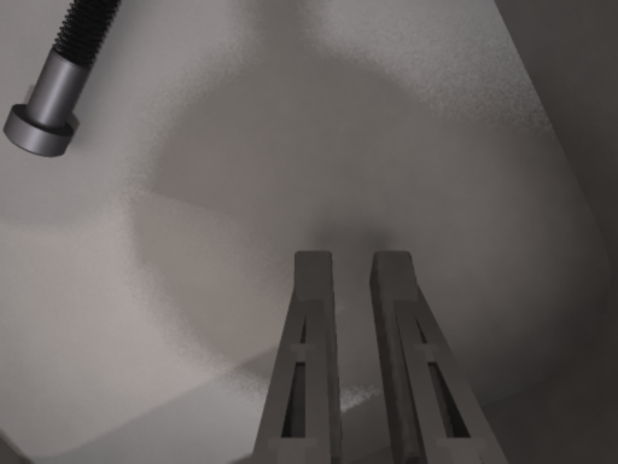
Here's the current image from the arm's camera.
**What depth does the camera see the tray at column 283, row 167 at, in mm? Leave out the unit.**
101

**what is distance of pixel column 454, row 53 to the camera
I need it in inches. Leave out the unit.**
3.6

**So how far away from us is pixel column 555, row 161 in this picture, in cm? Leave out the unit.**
9.6

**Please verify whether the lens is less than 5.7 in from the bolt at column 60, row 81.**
Yes

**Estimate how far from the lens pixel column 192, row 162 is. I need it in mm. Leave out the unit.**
102

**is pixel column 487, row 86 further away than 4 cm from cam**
Yes

